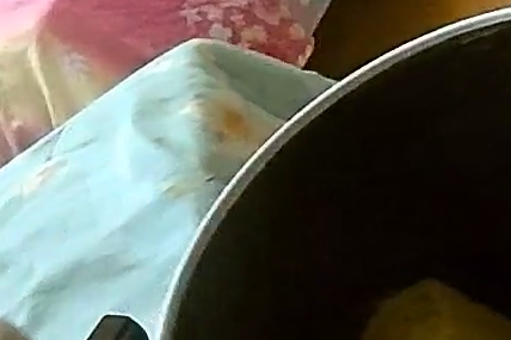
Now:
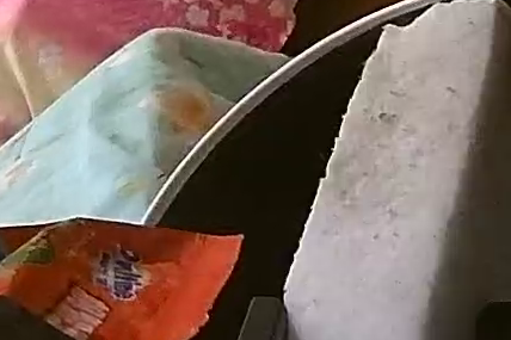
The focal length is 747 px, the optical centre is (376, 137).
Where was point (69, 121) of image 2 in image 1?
[106, 124]
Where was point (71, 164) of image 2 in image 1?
[109, 166]
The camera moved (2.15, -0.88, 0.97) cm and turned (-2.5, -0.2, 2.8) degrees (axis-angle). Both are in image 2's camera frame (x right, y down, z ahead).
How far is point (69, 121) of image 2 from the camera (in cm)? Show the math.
In image 1: (106, 124)
Lens distortion: too large to triangulate
Depth by eye ≈ 42.1 cm
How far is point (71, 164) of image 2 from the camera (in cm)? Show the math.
In image 1: (109, 166)
Lens distortion: too large to triangulate
Depth by eye ≈ 37.9 cm
